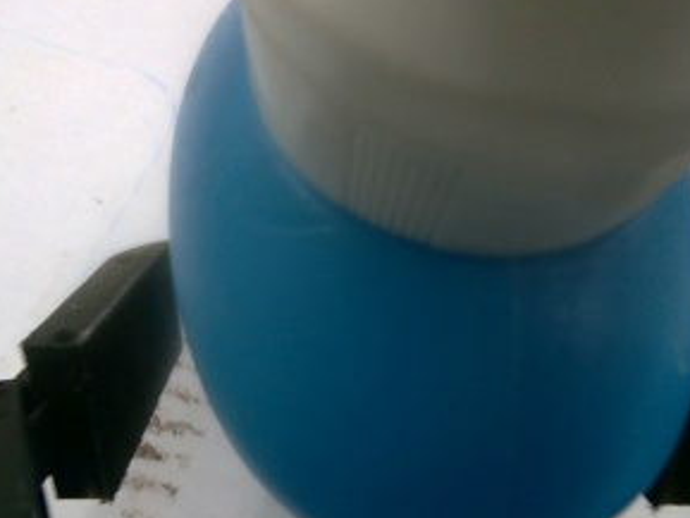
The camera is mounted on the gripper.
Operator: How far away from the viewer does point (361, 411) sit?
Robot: 6.9 cm
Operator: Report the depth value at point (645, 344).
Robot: 7.5 cm
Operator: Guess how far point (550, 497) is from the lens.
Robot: 7.0 cm
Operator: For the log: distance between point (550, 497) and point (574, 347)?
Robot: 2.0 cm
